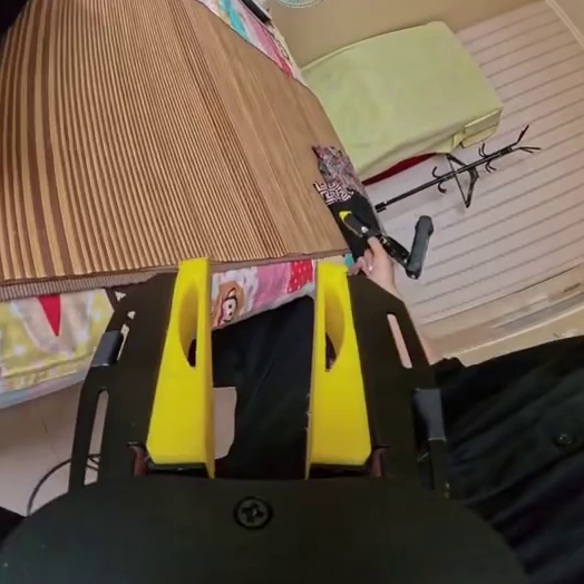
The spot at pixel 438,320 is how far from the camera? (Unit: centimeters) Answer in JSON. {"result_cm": 253.9}
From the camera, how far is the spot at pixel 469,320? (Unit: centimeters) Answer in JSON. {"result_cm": 238.0}
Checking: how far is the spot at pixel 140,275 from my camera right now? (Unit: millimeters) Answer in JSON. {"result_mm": 293}
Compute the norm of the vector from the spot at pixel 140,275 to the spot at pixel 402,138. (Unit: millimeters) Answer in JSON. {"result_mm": 2174}
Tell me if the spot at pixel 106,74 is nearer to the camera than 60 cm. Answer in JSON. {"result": true}
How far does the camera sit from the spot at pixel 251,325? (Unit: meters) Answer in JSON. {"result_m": 0.628}
